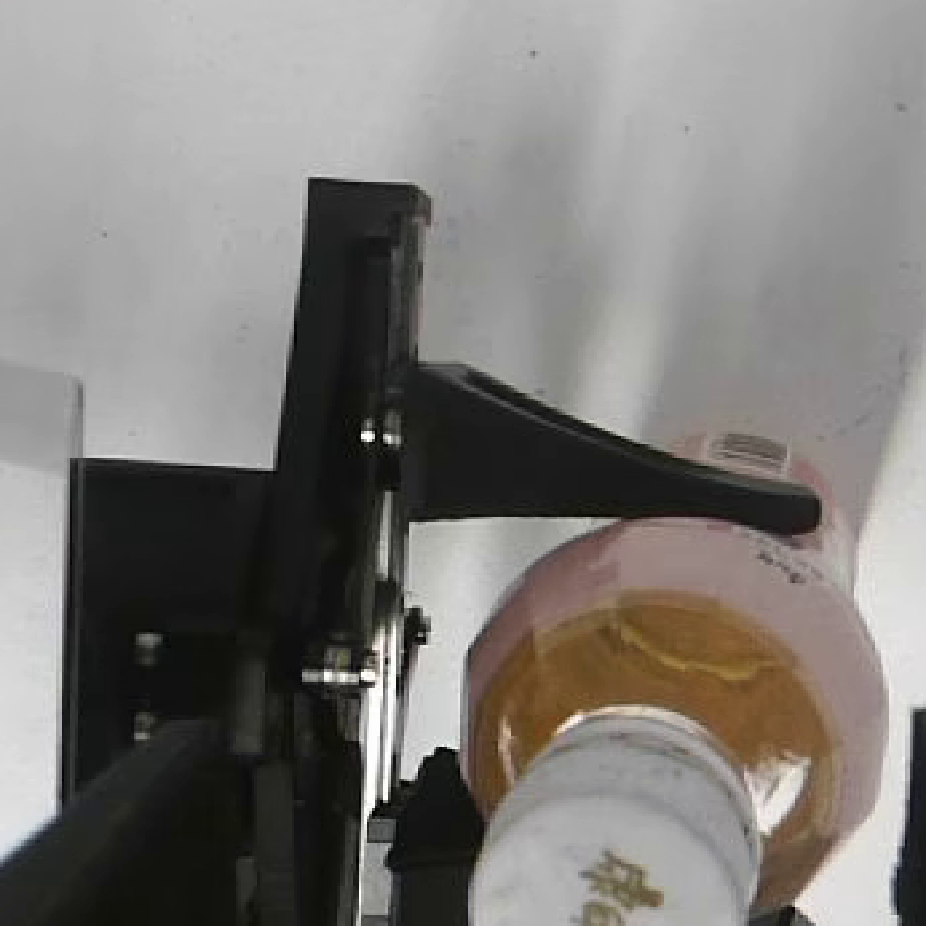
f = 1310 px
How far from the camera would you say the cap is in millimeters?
130 millimetres

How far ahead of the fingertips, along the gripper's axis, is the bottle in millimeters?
46 millimetres

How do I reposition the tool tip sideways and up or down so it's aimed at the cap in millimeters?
5 millimetres right; 9 millimetres down

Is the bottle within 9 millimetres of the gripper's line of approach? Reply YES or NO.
NO

